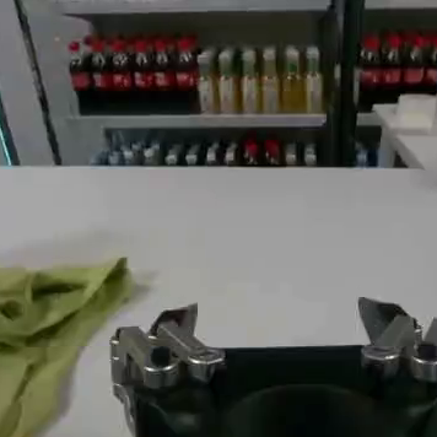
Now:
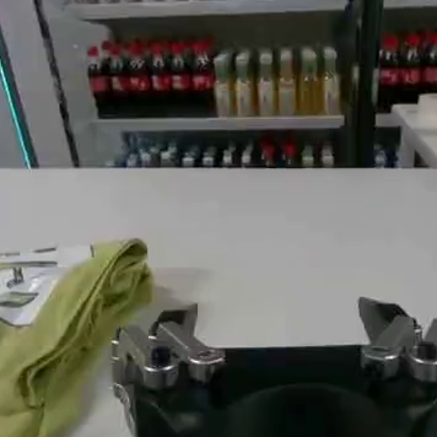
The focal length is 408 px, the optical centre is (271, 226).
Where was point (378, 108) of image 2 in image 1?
[359, 107]
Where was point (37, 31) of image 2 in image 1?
[16, 23]
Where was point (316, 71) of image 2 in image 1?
[298, 70]
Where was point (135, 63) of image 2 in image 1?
[118, 59]
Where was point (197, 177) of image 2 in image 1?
[181, 175]
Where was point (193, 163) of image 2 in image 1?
[176, 161]
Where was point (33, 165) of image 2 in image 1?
[14, 161]
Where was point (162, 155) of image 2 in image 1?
[145, 152]
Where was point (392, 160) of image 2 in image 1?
[373, 159]
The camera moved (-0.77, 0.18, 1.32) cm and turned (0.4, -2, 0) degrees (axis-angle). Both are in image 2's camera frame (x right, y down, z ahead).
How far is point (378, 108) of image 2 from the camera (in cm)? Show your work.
Same point in image 1: (359, 107)
Lens distortion: small
Corrected for the turn = (359, 107) rotated by (-0.4, 2, 0) degrees = (374, 109)
Parallax in x = 374 - 378 = -4 px, too small to triangulate
Depth ≈ 131.1 cm
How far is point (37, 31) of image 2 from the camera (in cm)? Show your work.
Same point in image 1: (16, 23)
Lens distortion: small
Corrected for the turn = (16, 23) rotated by (-0.4, 2, 0) degrees = (36, 31)
Parallax in x = 36 - 37 = -1 px, too small to triangulate
Depth ≈ 187.3 cm
